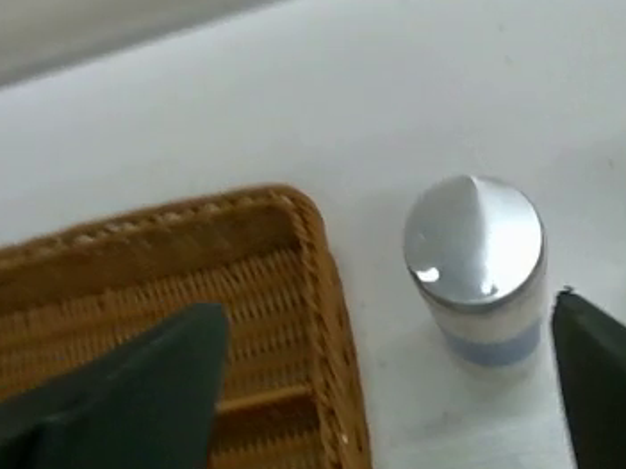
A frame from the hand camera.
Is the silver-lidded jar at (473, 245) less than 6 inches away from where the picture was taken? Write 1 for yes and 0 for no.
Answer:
0
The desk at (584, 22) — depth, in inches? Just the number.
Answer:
18.8
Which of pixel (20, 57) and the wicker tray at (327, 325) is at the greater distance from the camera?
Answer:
pixel (20, 57)
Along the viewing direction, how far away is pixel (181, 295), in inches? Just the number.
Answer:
18.9
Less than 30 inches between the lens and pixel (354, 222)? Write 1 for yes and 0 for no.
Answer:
1
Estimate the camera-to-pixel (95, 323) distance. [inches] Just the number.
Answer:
19.3
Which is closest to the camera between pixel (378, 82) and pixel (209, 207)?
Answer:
pixel (209, 207)
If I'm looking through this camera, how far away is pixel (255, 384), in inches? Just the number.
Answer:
17.3
